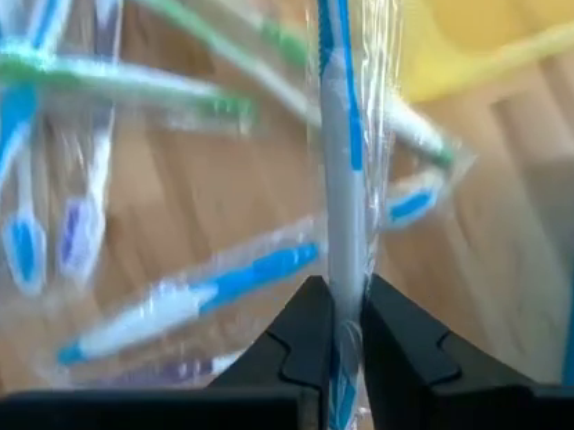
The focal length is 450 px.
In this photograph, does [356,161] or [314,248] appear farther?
[314,248]

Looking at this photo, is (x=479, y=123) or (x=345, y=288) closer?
(x=345, y=288)

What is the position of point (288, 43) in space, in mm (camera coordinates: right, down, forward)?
(1, -83, 217)

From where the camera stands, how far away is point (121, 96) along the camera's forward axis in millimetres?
204

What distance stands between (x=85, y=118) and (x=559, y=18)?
10.38 inches

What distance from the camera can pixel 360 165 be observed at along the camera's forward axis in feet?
0.30

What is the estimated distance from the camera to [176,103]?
0.21 metres

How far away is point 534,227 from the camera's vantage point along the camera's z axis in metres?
0.23

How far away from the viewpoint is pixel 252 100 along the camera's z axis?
21.5 cm

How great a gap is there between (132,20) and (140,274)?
0.12 metres

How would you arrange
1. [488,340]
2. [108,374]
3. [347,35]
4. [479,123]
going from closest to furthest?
[347,35] < [108,374] < [488,340] < [479,123]

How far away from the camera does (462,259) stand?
0.22 meters

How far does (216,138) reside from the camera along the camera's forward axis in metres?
0.21

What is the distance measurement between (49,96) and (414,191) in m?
0.17

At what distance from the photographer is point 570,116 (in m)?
0.25

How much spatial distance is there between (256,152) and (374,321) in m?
0.14

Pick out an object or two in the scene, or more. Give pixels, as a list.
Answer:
- wrapped blue toothbrush (336, 144)

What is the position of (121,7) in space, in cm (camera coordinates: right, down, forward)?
(-7.7, -9.6, 20.8)
